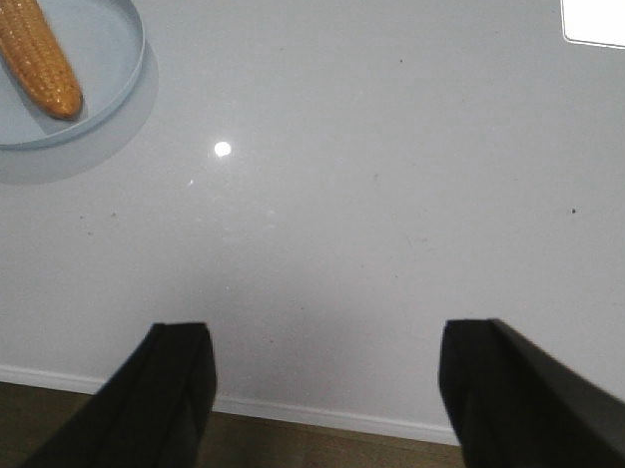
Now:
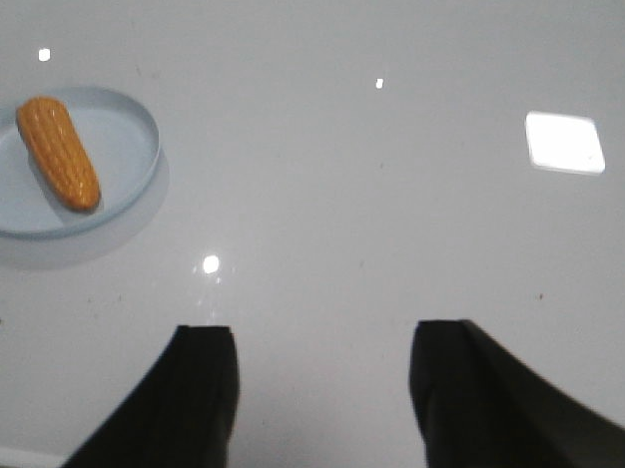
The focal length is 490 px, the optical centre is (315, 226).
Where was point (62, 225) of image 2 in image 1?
[44, 134]
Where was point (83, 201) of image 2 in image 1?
[63, 108]
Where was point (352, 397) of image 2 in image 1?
[362, 316]
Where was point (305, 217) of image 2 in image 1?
[310, 121]
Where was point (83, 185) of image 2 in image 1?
[60, 90]
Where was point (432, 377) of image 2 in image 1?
on the gripper
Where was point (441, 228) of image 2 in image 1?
[463, 131]
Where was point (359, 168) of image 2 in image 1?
[372, 61]
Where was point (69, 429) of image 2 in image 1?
[73, 351]
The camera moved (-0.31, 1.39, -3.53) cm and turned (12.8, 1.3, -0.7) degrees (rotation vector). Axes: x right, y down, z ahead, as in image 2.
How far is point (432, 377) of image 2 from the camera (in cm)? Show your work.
In image 1: it moves with the camera, so can't triangulate
Estimated depth ≈ 9.4 cm
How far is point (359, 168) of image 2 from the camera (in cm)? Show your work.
In image 1: (372, 61)
Lens distortion: small
With the camera's turn undone = (372, 61) rotated by (-12.8, -1.3, 0.7) degrees = (360, 177)
Shift in y = 177 - 168 = 9 px, too small to triangulate
Estimated depth ≈ 48.9 cm
